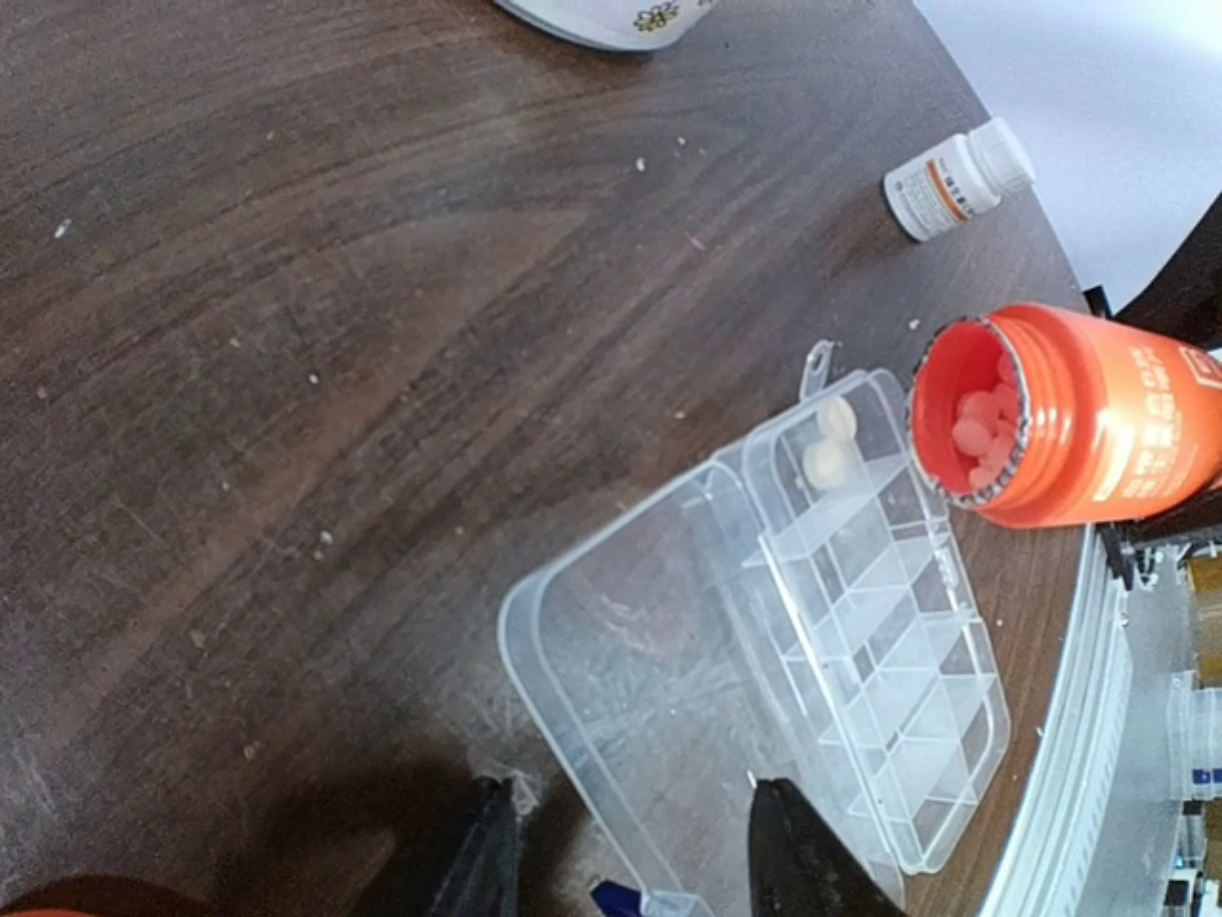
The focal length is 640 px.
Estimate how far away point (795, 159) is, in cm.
19.6
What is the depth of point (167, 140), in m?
0.084
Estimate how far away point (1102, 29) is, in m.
0.339
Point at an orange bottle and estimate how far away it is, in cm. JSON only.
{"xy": [1117, 438], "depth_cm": 11.0}
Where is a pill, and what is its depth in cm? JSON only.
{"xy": [825, 463], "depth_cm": 15.6}
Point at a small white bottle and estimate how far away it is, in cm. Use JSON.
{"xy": [957, 180], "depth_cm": 20.6}
